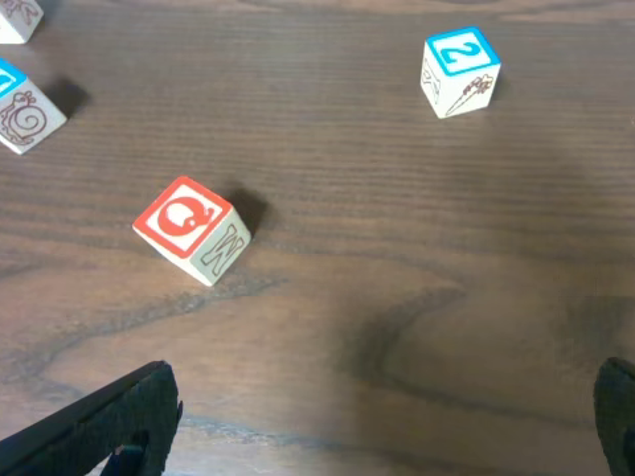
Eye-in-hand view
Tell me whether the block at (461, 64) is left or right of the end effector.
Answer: right
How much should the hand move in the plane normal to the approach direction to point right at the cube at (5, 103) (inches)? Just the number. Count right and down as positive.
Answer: [-7.1, -1.7]
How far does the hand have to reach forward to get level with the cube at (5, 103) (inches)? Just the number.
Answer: 5.5
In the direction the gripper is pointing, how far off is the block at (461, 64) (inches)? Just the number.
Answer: 6.0
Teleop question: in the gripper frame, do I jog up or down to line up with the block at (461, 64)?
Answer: up
